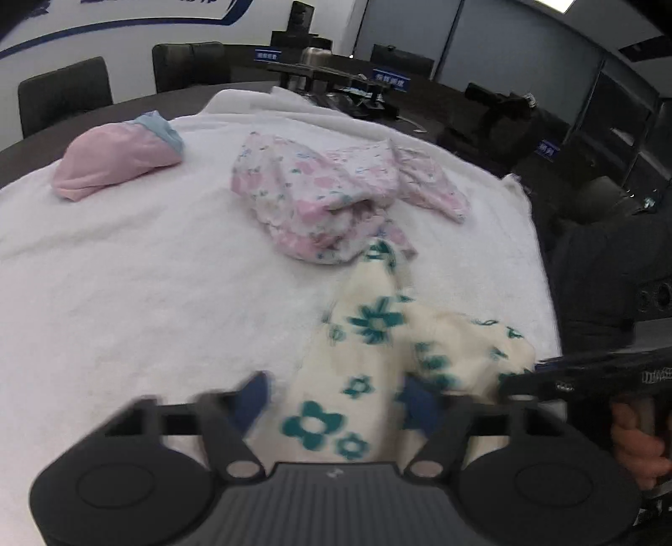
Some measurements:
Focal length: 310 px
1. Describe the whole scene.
Several crumpled fabric items, including floral ones and a plain pink and blue one, lie on a white cloth spread over a table. A black gripper is in the foreground, with another dark device and part of a hand at the right. Dark chairs and glass panels are visible in the room behind.
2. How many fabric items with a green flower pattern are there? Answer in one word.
One
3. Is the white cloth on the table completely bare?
No, fabric items are on it.
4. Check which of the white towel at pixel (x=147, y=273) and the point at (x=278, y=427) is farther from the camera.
the white towel at pixel (x=147, y=273)
